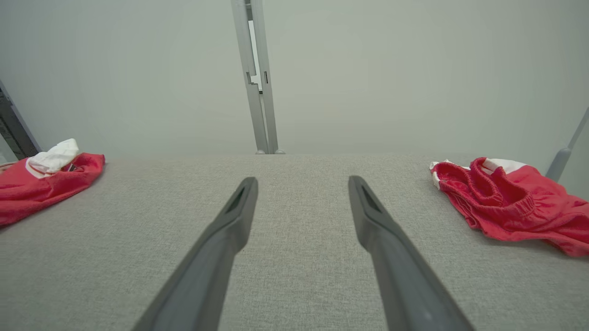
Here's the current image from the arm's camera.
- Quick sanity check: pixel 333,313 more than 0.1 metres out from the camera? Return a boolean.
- true
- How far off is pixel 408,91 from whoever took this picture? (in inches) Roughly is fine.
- 26 inches
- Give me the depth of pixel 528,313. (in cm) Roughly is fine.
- 18 centimetres
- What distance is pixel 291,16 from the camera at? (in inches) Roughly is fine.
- 24 inches
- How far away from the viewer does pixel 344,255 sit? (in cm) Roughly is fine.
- 24 centimetres
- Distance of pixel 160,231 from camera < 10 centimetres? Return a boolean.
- false
